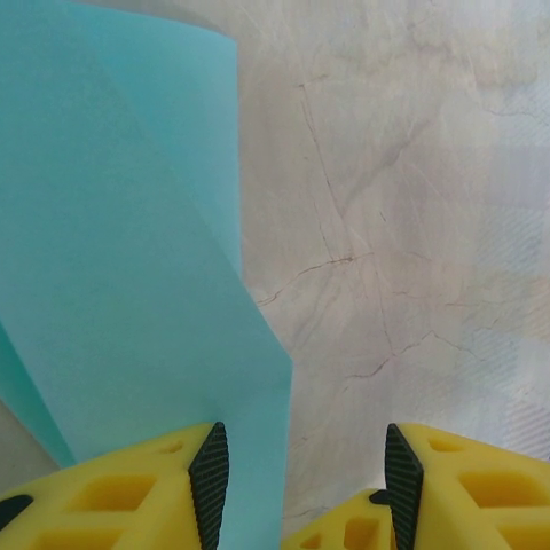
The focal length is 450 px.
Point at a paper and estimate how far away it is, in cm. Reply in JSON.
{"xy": [141, 338], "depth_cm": 8.8}
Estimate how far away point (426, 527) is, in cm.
6.7
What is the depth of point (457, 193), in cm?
21.1
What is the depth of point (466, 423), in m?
0.281
